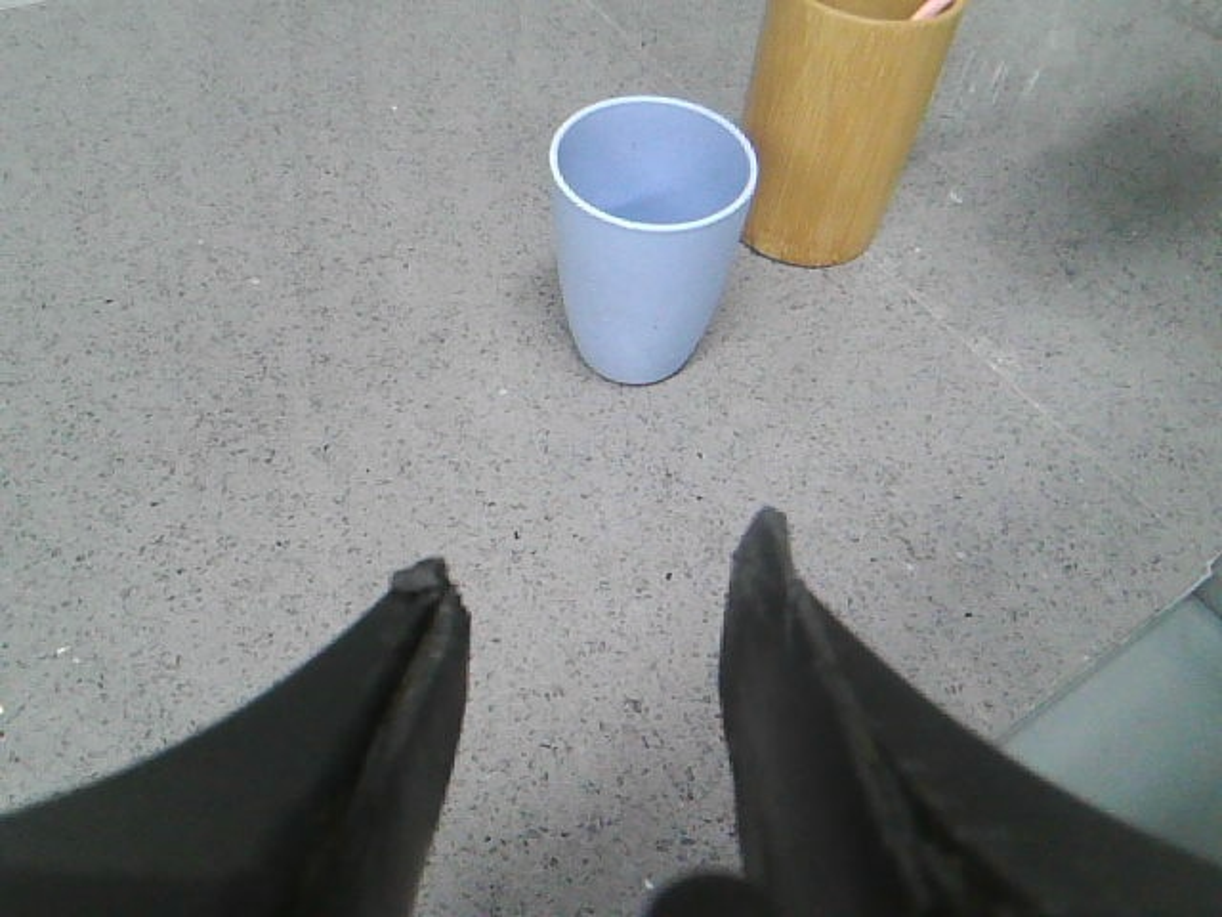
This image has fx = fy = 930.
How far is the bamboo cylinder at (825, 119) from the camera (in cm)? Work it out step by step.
Real size ~ 7.8 cm
Opposite edges: (746, 100), (913, 140)
Size in pixels = sqrt((913 - 746)**2 + (140 - 100)**2) = 172 px
Depth = focal length * real size / size in pixels = 930 * 7.8 / 172 = 42.2 cm
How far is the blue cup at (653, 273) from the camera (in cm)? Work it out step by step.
Real size ~ 11.8 cm
Opposite edges: (653, 98), (653, 381)
Size in pixels = 381 - 98 = 283 px
Depth = focal length * real size / size in pixels = 930 * 11.8 / 283 = 38.8 cm
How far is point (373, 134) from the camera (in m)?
0.52
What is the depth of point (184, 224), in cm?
46.9
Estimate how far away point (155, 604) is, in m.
0.35
